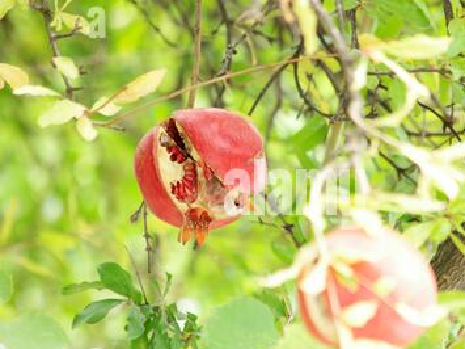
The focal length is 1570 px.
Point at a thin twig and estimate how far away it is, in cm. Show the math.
Pixel: (207, 83)
Opposite edges: (94, 122), (333, 54)
Size in pixels = sqrt((333 - 94)^2 + (122 - 54)^2) = 248 px
Actual size: about 16.4 cm
Depth = focal length * actual size / size in pixels = 1570 * 16.4 / 248 = 103.8 cm
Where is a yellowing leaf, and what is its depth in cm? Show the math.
Pixel: (409, 46)
Opposite edges: (360, 43), (447, 47)
Size in pixels = sqrt((447 - 360)^2 + (47 - 43)^2) = 87 px
Actual size: about 4.7 cm
Depth = focal length * actual size / size in pixels = 1570 * 4.7 / 87 = 84.8 cm
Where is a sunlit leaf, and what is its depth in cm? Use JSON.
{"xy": [237, 339], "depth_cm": 96.7}
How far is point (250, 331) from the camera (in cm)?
96.6
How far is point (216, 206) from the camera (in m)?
1.24
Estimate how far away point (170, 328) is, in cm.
115.3
